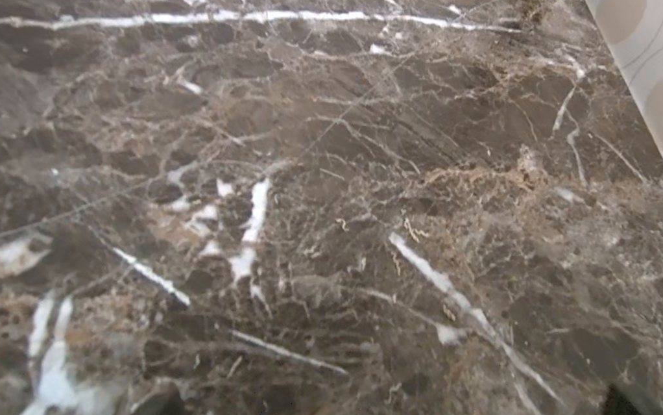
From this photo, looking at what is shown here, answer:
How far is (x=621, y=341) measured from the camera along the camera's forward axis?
6.89 inches

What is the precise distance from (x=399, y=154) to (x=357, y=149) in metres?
0.020

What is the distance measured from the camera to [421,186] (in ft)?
0.630

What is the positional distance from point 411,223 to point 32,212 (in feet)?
0.436

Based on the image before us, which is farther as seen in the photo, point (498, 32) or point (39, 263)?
point (498, 32)

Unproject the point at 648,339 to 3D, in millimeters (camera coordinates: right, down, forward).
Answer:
(139, 54, 177)

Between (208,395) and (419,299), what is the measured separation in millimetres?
77

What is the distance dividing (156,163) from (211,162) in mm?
19

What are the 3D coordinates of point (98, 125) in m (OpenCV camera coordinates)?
(-0.086, -0.030, 0.178)

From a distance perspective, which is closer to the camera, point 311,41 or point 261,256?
point 261,256

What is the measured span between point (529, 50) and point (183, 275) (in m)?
0.228

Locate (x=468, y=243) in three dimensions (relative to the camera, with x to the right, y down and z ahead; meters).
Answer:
(0.060, 0.014, 0.183)

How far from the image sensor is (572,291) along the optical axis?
18.1cm

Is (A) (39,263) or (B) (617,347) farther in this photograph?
(B) (617,347)

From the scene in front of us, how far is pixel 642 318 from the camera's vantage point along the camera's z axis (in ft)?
0.596

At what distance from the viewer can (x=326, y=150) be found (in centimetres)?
19.1

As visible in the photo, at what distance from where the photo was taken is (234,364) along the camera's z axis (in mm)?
148

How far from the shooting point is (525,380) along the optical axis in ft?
0.529

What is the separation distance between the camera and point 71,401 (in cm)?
13.8

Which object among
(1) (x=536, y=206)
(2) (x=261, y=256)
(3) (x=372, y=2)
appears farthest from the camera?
(3) (x=372, y=2)

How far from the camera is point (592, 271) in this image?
0.618 ft

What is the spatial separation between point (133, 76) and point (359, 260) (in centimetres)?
11.7

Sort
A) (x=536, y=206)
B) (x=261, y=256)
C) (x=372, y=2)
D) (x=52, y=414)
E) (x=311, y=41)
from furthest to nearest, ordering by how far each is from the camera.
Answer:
(x=372, y=2) → (x=311, y=41) → (x=536, y=206) → (x=261, y=256) → (x=52, y=414)
